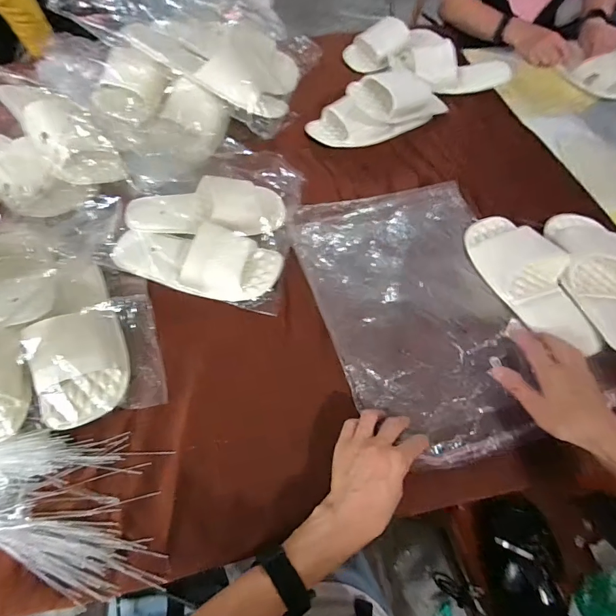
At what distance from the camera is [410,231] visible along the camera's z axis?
0.607m

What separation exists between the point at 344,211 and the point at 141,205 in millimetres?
311

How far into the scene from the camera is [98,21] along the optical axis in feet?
1.881

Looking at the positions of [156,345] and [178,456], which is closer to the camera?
[178,456]

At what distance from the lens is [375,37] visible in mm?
869

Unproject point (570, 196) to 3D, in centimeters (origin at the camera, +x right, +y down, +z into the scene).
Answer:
(44.0, -18.7, 71.9)

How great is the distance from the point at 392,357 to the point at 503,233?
26.8 cm

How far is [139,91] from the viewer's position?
0.605 m

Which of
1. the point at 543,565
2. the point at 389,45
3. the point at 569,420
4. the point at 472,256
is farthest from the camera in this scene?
the point at 389,45

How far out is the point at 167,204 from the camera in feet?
1.952

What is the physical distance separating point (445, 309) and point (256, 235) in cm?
28.1

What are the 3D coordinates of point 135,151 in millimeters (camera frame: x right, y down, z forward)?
(-268, -239, 583)

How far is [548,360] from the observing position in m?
0.463

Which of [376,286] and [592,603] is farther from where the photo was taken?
[592,603]

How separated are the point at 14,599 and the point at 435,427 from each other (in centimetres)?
46.0

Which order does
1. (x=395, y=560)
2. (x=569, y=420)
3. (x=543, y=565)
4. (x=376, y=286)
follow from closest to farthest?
(x=569, y=420) → (x=376, y=286) → (x=543, y=565) → (x=395, y=560)

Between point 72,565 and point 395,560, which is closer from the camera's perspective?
point 72,565

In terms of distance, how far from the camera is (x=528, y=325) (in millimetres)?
544

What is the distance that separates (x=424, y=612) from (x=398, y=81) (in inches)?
48.26

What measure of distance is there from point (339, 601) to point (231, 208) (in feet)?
1.875

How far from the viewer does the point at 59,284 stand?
0.471m

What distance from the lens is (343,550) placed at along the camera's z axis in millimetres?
336

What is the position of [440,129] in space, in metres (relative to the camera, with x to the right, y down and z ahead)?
(0.247, -0.338, 0.789)
